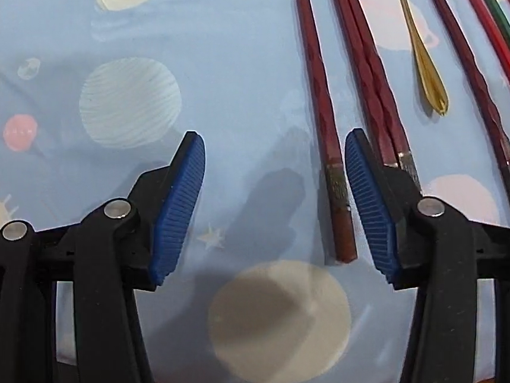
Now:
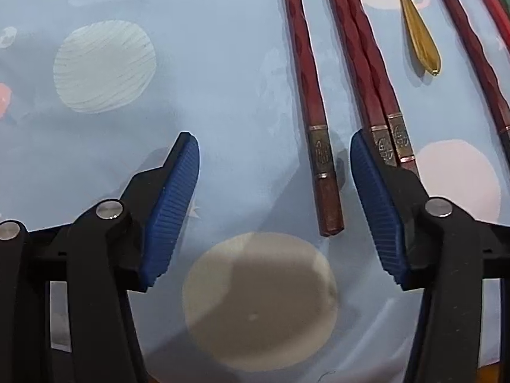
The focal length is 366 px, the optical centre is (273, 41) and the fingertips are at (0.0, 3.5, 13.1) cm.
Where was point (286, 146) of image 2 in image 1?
[304, 181]
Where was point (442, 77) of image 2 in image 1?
[449, 115]
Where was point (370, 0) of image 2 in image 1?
[383, 42]
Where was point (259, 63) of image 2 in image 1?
[279, 103]
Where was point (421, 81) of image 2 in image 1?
[430, 119]
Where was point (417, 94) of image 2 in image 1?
[425, 132]
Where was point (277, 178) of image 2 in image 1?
[296, 211]
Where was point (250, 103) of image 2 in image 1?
[270, 141]
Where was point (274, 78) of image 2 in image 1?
[293, 117]
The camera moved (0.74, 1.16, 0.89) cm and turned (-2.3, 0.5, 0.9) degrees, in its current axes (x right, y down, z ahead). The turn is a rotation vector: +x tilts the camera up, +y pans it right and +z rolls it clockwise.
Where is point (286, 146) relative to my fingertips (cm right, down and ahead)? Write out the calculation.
Match in image 1: (304, 181)
Lens distortion: too large to triangulate
Depth by eye ≈ 13.1 cm
Right of the camera = (x - centre x) × depth / focal length = (286 - 273) × 13.1 / 366 = 0.5 cm
Down from the camera = (y - centre y) × depth / focal length = (146 - 41) × 13.1 / 366 = 3.8 cm
From the fingertips = (right, down, depth) - fingertips = (0.5, 3.8, 13.1) - (0.0, 3.5, 13.1) = (0.5, 0.3, 0.0) cm
Between the fingers? yes
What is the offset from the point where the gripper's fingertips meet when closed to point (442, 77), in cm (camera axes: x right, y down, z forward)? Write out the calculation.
Match in image 1: (449, 115)
Lens distortion: too large to triangulate
Depth by eye ≈ 15.1 cm
Right of the camera ≈ 7.6 cm
Down from the camera ≈ 1.6 cm
From the fingertips = (right, down, depth) - fingertips = (7.6, 1.6, 15.1) - (0.0, 3.5, 13.1) = (7.6, -1.9, 2.0) cm
Between the fingers? no
